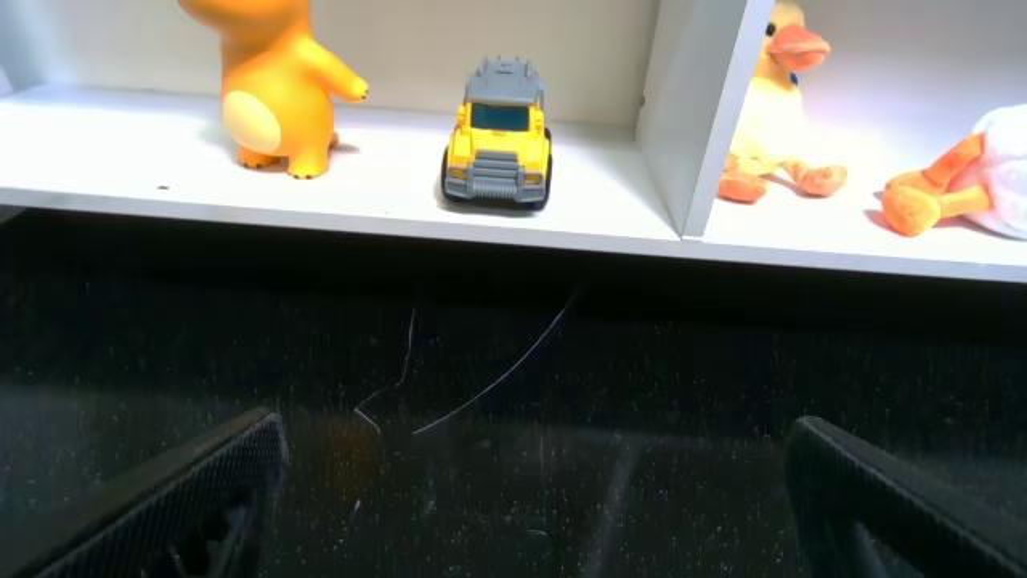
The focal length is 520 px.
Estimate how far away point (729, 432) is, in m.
0.299
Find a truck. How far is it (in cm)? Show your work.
Pixel: (499, 132)
Endpoints: (456, 126), (550, 138)
Size in the image = sqrt((550 - 456)^2 + (138 - 126)^2) = 95 px
Actual size: about 5.2 cm
Distance from the camera = focal length * actual size / size in the image = 520 * 5.2 / 95 = 28.5 cm
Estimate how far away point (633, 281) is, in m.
0.422
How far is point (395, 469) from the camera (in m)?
0.265
